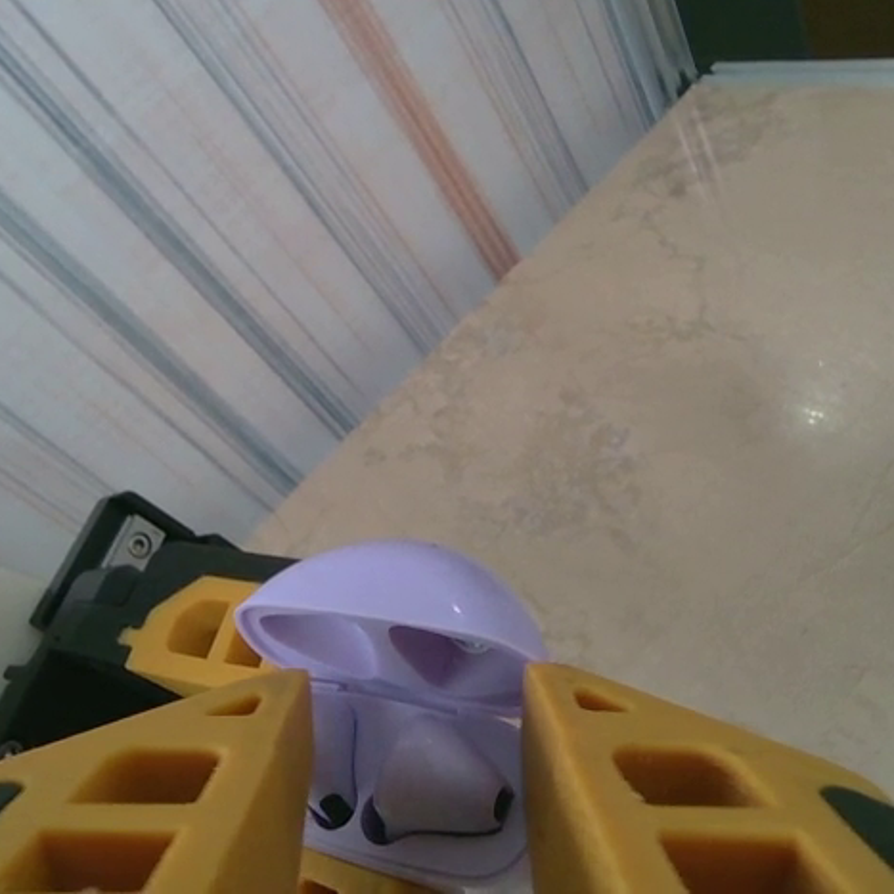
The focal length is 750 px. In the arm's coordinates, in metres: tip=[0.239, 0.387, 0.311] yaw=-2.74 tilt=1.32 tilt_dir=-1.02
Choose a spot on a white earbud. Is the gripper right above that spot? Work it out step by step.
White earbud: pixel (439, 787)
Where the gripper would land: (431, 717)
Gap right in the picture ≈ -0.001 m
Gap up in the picture ≈ -0.007 m
Picture right, in the arm's axes = (cos(yaw), sin(yaw)) = (cos(-2.74), sin(-2.74)) = (-0.920, -0.391)
Picture up, in the arm's axes = (-sin(yaw), cos(yaw)) = (0.391, -0.920)
Move = gap right · picture right + gap up · picture up = -0.001 · (-0.920, -0.391) + (-0.007) · (0.391, -0.920) = (-0.002, 0.007) m
New position = tip + move = (0.239, 0.387) + (-0.002, 0.007) = (0.237, 0.394) m
Length of the move = √((-0.002)² + 0.007²) = 0.007 m
Lined up (within 0.02 m)? 0.007 < 0.02, so yes
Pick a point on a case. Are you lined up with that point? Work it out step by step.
Case: pixel (404, 630)
Where the gripper would land: (431, 717)
Gap right in the picture ≈ -0.001 m
Gap up in the picture ≈ 0.009 m
Picture right, in the arm's axes = (cos(yaw), sin(yaw)) = (cos(-2.74), sin(-2.74)) = (-0.920, -0.391)
Picture up, in the arm's axes = (-sin(yaw), cos(yaw)) = (0.391, -0.920)
Move = gap right · picture right + gap up · picture up = -0.001 · (-0.920, -0.391) + 0.009 · (0.391, -0.920) = (0.004, -0.008) m
New position = tip + move = (0.239, 0.387) + (0.004, -0.008) = (0.243, 0.379) m
Length of the move = √(0.004² + (-0.008)²) = 0.009 m
Lined up (within 0.02 m)? 0.009 < 0.02, so yes
